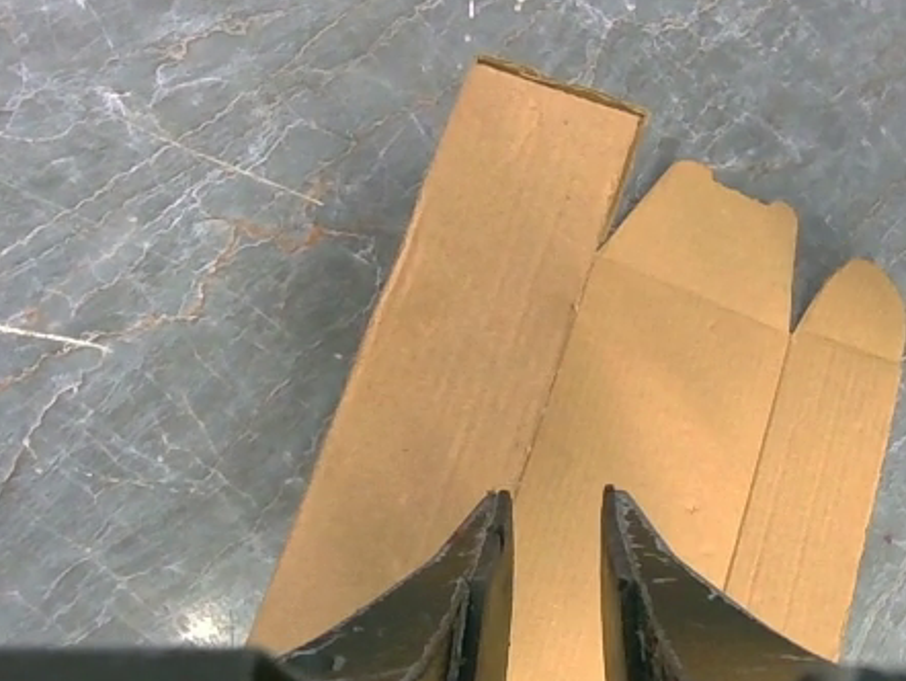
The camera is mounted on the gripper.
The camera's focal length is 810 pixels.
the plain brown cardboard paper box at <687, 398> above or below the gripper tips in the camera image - above
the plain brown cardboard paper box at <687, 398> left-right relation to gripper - right
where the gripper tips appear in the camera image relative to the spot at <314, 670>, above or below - above
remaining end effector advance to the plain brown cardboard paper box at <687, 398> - 128 mm
